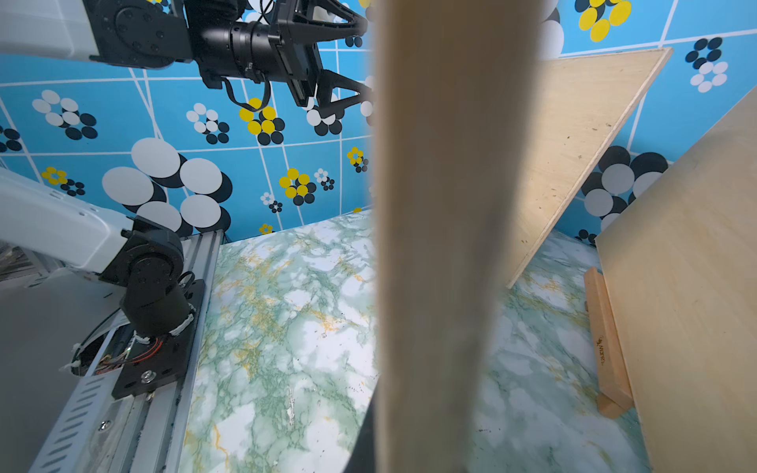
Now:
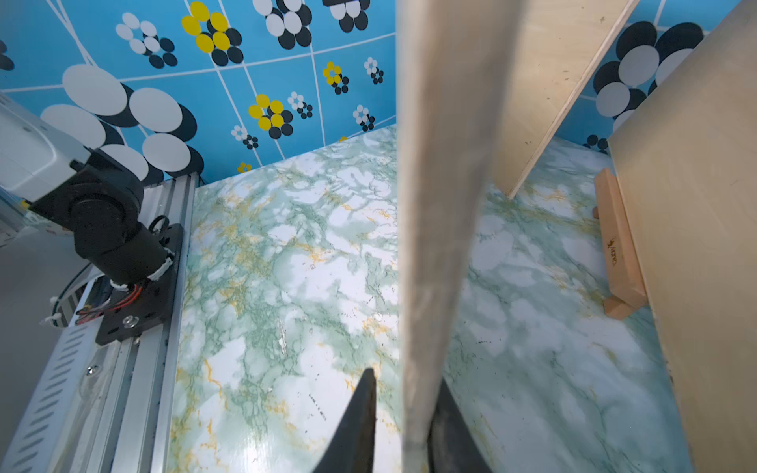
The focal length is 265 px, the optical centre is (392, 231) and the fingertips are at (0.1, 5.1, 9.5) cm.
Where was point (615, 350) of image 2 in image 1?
[609, 451]
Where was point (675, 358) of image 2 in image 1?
[655, 464]
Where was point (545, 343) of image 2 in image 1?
[542, 438]
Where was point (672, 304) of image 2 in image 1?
[656, 411]
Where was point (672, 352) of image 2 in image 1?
[656, 459]
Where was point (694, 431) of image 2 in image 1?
out of view
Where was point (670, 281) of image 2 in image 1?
[650, 386]
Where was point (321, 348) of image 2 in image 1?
[328, 422]
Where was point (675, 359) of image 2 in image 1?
[656, 465]
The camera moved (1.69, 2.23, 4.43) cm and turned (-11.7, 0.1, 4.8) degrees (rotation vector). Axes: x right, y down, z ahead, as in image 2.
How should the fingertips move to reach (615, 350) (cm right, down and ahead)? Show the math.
Same point in image 1: (609, 451)
Lens distortion: small, but non-square pixels can throw off triangulation
Estimated depth ~ 24.8 cm
Right of the camera ~ 20.8 cm
Down from the camera ~ 10.4 cm
From the fingertips = (right, down, depth) - fingertips = (20.8, 10.4, 24.8) - (0.1, 5.1, 9.5) = (20.7, 5.3, 15.3) cm
Would the fingertips close on that exact spot? no
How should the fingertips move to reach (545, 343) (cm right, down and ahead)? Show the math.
Same point in image 1: (542, 438)
Lens distortion: small
Corrected for the turn = (542, 438) rotated by (11.7, -0.1, -4.8) degrees = (537, 351)
Shift in x = 537 - 545 = -8 px, too small to triangulate
Estimated depth ~ 25.7 cm
Right of the camera ~ 14.7 cm
Down from the camera ~ 10.2 cm
From the fingertips = (right, down, depth) - fingertips = (14.7, 10.2, 25.7) - (0.1, 5.1, 9.5) = (14.6, 5.1, 16.2) cm
Would the fingertips close on that exact spot? no
